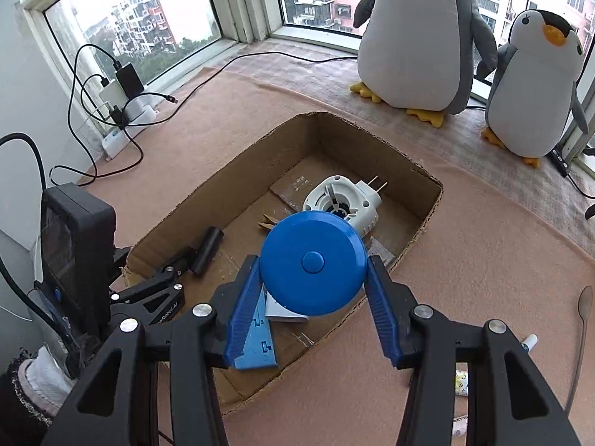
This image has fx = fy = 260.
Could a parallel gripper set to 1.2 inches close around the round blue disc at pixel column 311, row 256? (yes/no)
no
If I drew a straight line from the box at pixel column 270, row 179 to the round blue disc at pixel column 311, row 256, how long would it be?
about 7.5 inches
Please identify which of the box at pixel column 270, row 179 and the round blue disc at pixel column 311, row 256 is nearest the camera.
the round blue disc
